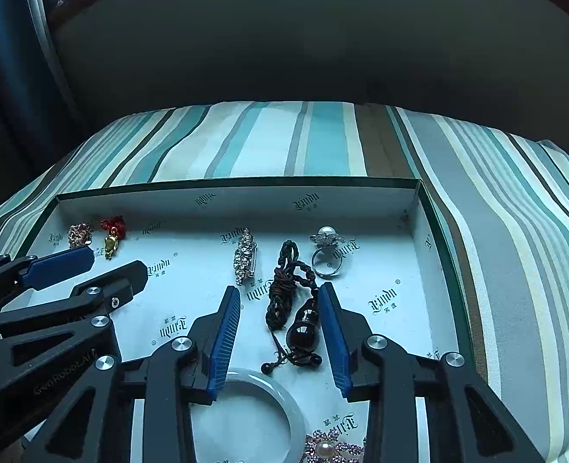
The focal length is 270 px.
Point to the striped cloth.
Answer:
(514, 239)

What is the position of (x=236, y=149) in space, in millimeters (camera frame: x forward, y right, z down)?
(266, -50, -86)

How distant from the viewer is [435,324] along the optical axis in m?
0.123

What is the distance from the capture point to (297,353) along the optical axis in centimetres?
12.5

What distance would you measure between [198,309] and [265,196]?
3.40 inches

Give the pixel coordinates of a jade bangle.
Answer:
(250, 431)

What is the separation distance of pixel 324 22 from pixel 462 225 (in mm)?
504

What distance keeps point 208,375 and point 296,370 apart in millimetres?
69

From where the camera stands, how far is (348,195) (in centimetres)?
17.0

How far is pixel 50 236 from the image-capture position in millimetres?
190

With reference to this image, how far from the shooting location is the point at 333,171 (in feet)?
0.773

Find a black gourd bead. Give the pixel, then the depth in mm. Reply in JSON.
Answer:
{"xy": [302, 327], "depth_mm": 127}

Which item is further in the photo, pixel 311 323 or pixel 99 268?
pixel 99 268

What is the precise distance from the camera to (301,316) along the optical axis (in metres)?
0.134

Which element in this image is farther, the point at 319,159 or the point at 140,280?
the point at 319,159

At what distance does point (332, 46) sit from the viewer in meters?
0.468

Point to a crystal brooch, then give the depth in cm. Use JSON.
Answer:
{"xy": [245, 255], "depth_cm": 16.4}

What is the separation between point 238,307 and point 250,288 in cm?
4.1

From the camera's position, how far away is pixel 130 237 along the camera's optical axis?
0.641 ft

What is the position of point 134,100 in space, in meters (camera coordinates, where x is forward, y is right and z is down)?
(0.618, -0.439, -0.381)

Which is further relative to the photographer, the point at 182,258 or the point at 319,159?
the point at 319,159

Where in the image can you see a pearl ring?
(326, 251)
